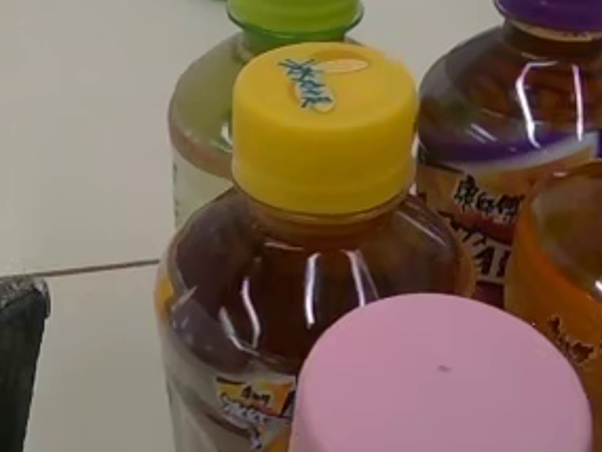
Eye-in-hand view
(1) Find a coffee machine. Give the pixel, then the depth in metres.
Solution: This image doesn't seem to have a coffee machine in it.
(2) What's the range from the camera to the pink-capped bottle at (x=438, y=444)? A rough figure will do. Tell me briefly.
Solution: Maybe 0.08 m.
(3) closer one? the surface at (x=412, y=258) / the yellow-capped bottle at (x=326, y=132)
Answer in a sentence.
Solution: The yellow-capped bottle at (x=326, y=132) is the nearer one.
